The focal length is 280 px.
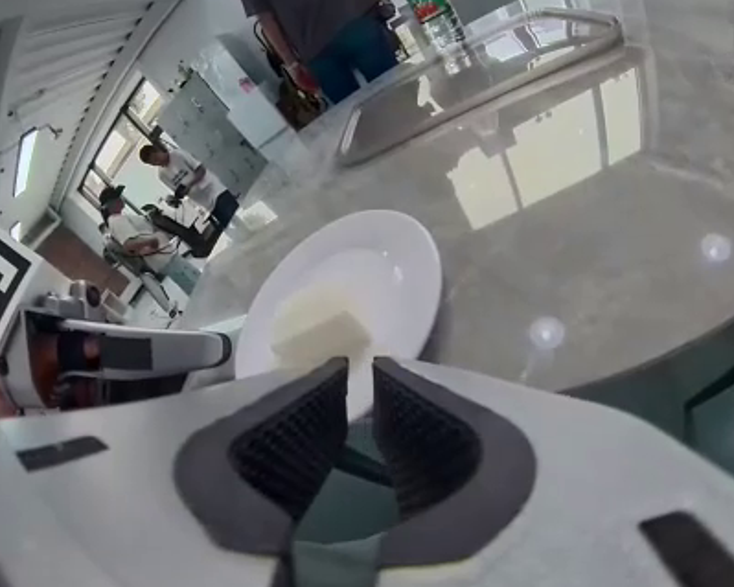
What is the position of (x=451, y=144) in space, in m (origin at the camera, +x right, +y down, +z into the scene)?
(0.073, -0.121, 0.202)

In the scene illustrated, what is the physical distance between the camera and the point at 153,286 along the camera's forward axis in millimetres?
2110

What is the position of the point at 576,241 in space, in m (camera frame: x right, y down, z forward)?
(0.098, -0.019, 0.111)

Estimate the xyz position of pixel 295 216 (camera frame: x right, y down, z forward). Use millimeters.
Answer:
(-81, -84, 294)

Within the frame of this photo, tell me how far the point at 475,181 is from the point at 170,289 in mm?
3242

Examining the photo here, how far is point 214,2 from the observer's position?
161.6 centimetres

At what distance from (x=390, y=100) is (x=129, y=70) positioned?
4.299 metres

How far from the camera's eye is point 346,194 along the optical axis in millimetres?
256

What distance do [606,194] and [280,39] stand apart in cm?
121.2

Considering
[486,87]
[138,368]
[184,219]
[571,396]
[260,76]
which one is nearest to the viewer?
[571,396]

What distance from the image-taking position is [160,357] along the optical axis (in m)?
0.153

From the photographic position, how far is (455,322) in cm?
13.1

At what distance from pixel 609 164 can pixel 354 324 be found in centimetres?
16.6

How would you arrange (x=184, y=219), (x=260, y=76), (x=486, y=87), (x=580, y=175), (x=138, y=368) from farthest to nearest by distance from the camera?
(x=184, y=219) → (x=260, y=76) → (x=486, y=87) → (x=138, y=368) → (x=580, y=175)

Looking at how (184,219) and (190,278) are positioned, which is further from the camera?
(184,219)

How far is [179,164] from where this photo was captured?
1984mm

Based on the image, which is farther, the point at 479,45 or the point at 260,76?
the point at 260,76

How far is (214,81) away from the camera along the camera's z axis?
205.4 centimetres

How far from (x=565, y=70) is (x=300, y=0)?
3.631 ft

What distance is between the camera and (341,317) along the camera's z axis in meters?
0.149

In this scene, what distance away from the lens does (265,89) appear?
87.98 inches

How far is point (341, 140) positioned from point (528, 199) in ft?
0.959

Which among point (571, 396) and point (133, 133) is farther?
point (133, 133)
